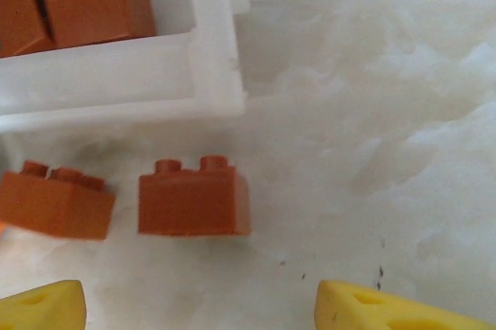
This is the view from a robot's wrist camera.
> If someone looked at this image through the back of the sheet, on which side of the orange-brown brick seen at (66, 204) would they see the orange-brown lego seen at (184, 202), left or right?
Left.
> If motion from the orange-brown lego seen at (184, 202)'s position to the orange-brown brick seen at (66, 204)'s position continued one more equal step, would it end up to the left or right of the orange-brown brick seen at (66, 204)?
Left.
